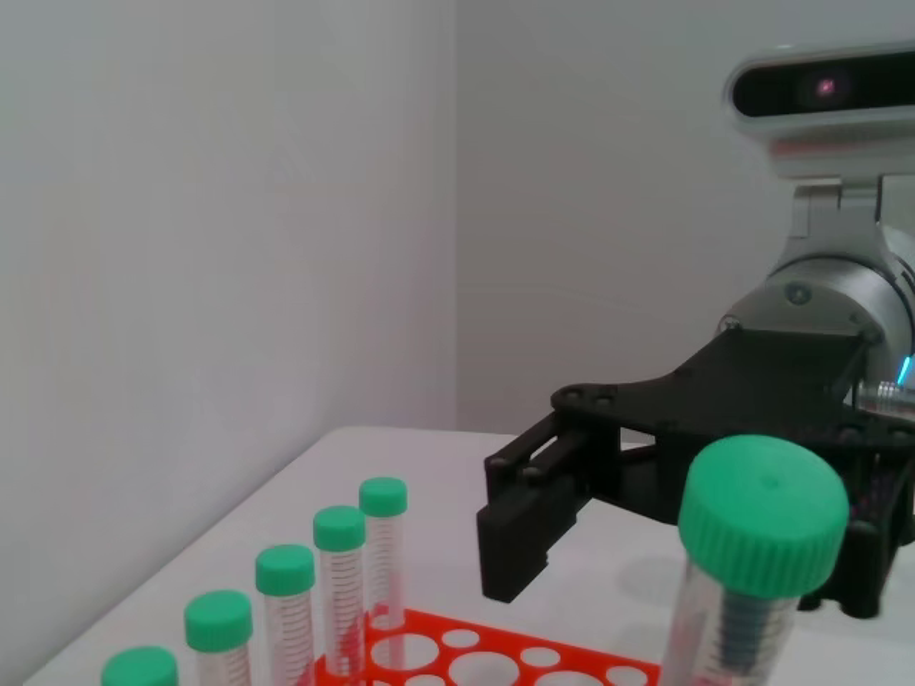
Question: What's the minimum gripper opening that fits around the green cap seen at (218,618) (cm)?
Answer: 2.0

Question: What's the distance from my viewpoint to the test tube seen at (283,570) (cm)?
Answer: 30.3

